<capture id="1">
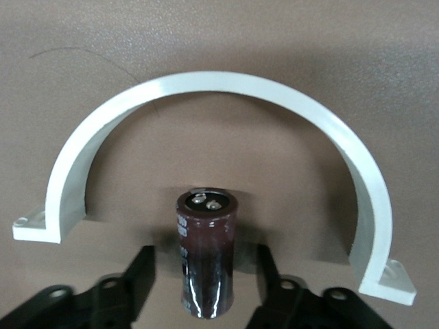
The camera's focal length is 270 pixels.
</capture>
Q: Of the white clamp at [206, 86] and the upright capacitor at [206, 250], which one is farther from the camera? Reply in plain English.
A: The upright capacitor is more distant.
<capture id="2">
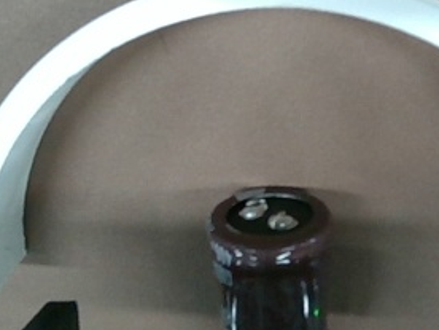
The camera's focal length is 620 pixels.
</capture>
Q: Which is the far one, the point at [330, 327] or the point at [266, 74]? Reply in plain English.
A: The point at [330, 327] is the farther one.
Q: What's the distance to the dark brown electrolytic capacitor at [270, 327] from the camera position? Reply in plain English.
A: The dark brown electrolytic capacitor at [270, 327] sits about 15.0 cm away.
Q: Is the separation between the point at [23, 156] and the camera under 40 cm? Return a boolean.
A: true
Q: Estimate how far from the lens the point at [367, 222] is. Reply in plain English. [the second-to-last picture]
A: The point at [367, 222] sits about 12.3 cm away.
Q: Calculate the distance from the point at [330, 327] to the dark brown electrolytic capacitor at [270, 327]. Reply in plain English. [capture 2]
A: ~3.7 cm
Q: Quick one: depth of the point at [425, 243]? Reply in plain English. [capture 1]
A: Somewhere near 14.1 cm.
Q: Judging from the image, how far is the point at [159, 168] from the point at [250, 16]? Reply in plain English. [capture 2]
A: About 4.8 cm apart.
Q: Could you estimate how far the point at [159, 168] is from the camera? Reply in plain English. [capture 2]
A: Somewhere near 16.8 cm.
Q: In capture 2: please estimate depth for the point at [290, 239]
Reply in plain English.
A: It's 14.4 cm away.
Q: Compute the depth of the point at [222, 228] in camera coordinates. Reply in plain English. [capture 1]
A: Roughly 12.1 cm from the viewpoint.
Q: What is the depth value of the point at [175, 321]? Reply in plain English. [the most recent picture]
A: Looks like 18.8 cm.
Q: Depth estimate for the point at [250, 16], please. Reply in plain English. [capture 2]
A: Maybe 14.6 cm.
